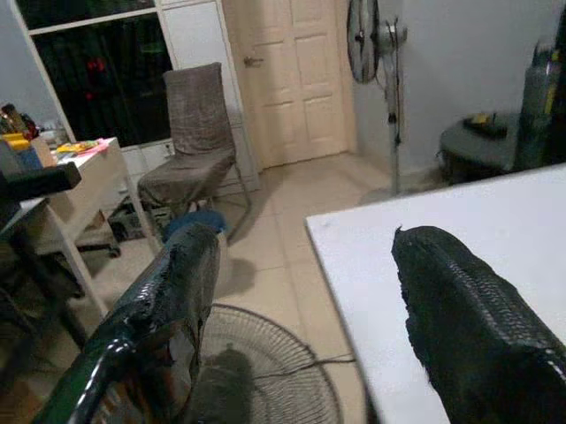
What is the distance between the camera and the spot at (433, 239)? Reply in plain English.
I'd estimate 84 mm.

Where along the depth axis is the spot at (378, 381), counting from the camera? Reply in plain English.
About 242 mm.

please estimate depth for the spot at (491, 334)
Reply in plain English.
Close to 60 mm.

